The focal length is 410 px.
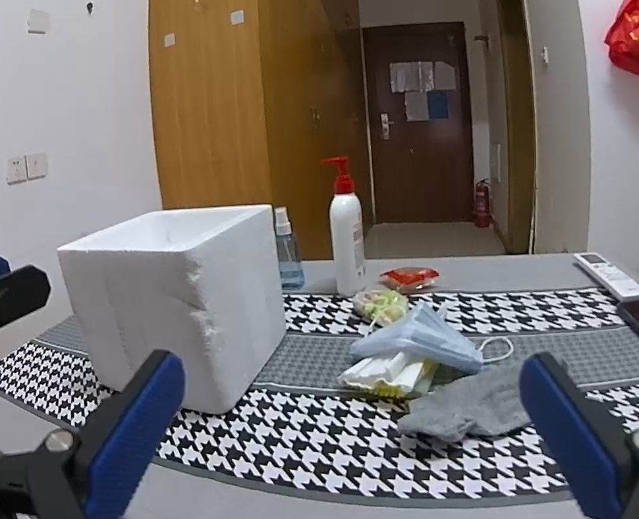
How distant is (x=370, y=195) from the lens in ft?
13.40

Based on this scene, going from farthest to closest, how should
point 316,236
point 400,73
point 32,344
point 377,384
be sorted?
point 400,73
point 316,236
point 32,344
point 377,384

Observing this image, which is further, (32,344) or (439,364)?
(32,344)

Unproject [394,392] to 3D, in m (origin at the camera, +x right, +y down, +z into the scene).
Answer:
(0.064, 0.117, 0.335)

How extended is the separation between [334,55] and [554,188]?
1.85 metres

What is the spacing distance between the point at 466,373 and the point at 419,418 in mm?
112

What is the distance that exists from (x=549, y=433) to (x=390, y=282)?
20.92 inches

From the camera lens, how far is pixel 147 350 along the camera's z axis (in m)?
0.35

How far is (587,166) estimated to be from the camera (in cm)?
123.5

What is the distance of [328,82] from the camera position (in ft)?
8.28

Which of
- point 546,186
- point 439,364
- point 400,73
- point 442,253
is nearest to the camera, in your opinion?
point 439,364

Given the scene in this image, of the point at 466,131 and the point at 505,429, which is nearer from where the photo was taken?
the point at 505,429

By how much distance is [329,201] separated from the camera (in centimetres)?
255.4

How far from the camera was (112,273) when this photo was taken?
0.33 metres

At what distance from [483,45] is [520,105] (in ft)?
4.12

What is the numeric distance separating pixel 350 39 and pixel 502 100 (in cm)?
145.2

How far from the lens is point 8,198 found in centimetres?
103.1

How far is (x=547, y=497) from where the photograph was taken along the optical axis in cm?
20.8

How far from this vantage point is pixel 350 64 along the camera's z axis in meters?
3.23

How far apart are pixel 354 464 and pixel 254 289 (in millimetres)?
203

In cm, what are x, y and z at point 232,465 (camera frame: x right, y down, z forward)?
(-7.2, 16.5, 28.8)

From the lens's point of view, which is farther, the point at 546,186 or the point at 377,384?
the point at 546,186

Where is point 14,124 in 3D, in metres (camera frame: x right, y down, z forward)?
(-1.042, -0.430, 1.013)
